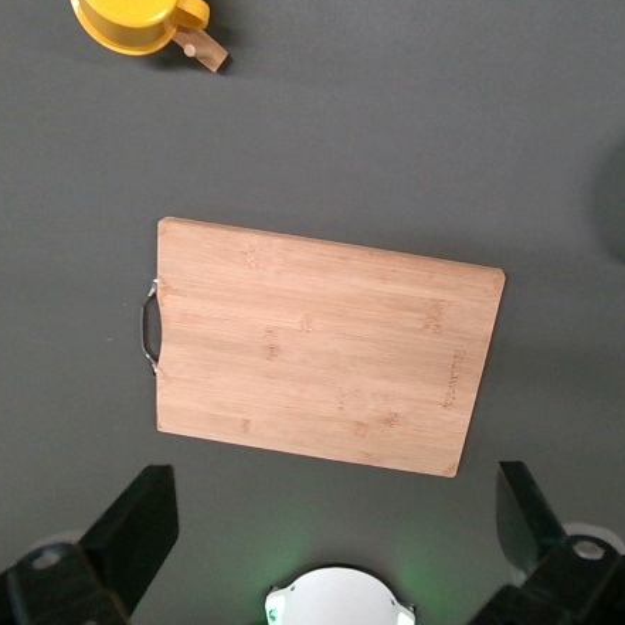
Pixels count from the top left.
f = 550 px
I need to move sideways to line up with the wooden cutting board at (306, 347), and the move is six centimetres to the left.
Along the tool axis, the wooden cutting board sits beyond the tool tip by thirty-nine centimetres.
